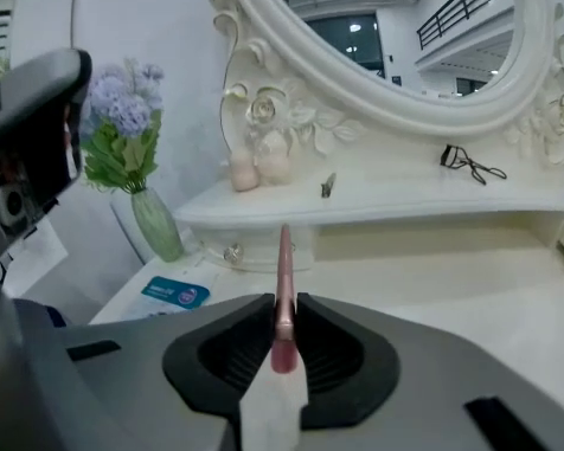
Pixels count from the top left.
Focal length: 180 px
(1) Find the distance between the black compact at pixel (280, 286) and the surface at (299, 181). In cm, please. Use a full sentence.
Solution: The camera can't see the black compact from here.
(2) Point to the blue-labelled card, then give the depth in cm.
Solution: (173, 292), 21.2cm
